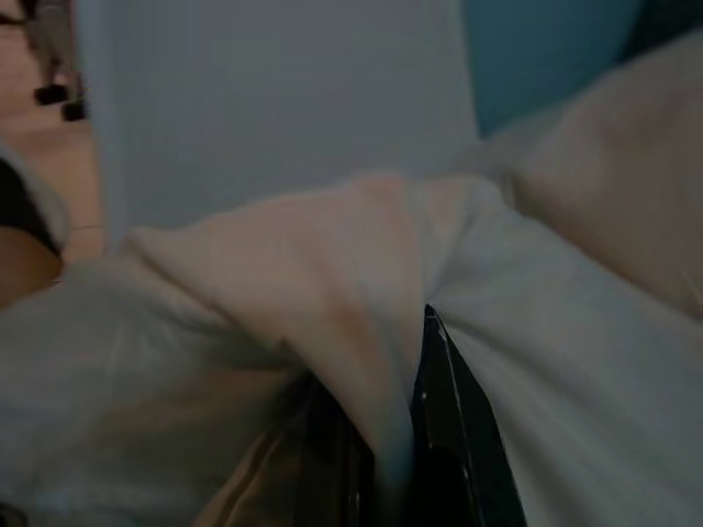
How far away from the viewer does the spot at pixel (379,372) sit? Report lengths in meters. 0.070 m
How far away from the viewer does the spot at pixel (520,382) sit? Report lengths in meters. 0.093 m
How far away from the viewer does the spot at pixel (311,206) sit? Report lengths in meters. 0.097 m
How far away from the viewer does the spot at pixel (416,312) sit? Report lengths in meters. 0.078 m
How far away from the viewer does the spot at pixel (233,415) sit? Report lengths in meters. 0.094 m
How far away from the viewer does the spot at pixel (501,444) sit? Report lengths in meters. 0.068 m
